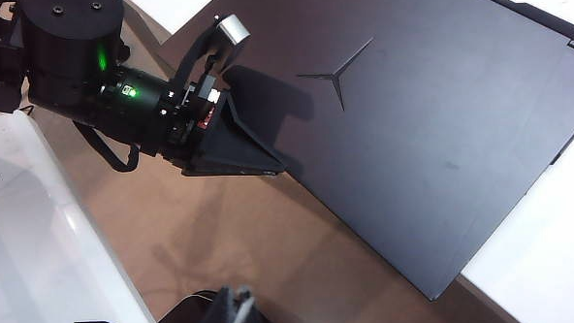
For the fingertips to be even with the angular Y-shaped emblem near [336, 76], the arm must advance 12.0 inches.
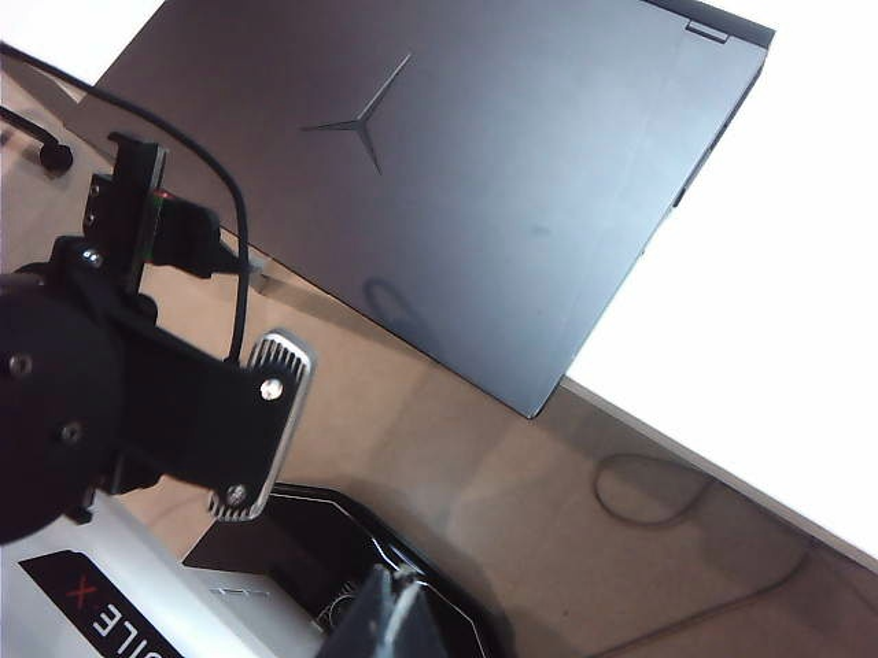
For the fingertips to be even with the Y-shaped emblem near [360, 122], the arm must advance 12.4 inches.
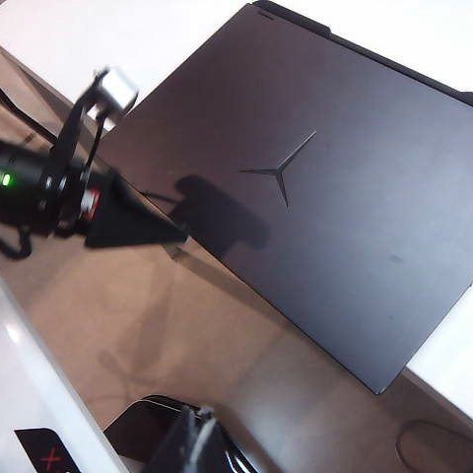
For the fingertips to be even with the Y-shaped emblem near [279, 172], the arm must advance 12.1 inches.
